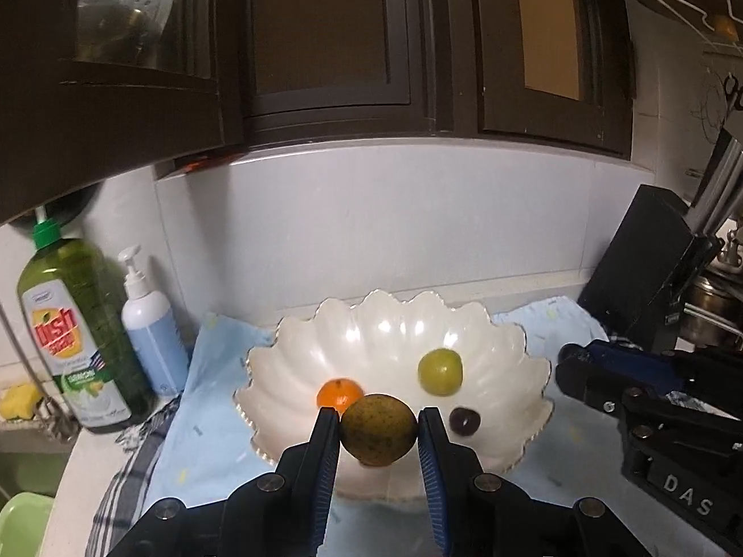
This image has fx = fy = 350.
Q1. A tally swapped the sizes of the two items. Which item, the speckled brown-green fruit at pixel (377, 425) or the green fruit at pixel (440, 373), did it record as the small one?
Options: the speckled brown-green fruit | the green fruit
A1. the green fruit

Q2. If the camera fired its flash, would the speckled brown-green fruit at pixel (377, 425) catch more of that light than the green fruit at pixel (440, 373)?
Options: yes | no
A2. yes

